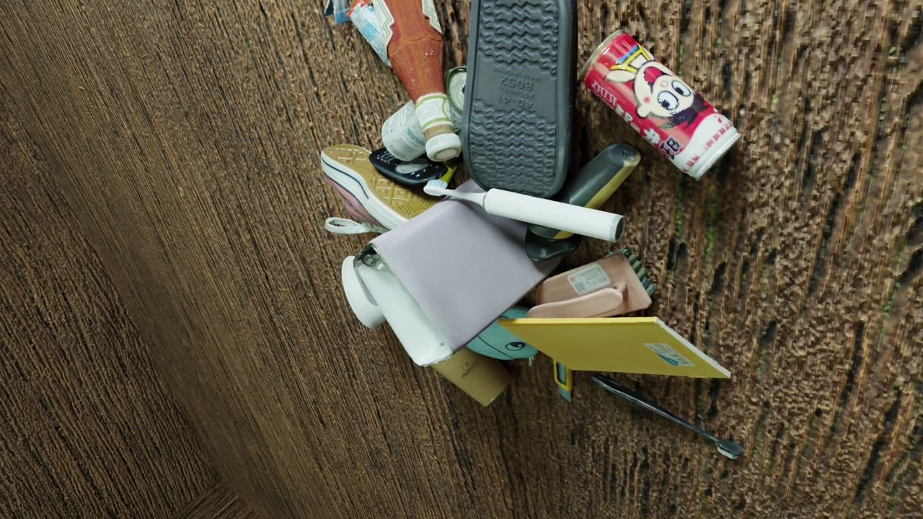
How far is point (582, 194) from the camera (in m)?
0.64
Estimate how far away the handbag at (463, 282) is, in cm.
73.2
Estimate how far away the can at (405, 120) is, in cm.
74.3
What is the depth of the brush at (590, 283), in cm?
71.0
